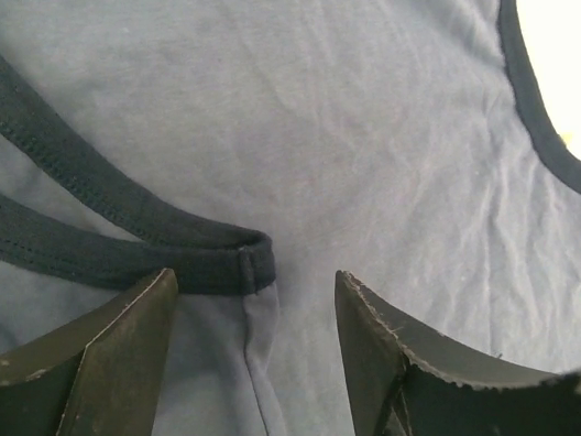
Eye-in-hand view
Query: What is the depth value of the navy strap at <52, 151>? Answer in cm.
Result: 13.6 centimeters
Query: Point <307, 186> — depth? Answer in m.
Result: 0.181 meters
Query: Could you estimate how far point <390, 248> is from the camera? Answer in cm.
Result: 20.3 centimeters
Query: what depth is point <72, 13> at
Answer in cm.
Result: 13.7 centimeters
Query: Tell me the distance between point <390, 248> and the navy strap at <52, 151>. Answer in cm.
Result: 14.5 centimeters
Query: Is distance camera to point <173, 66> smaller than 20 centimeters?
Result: yep
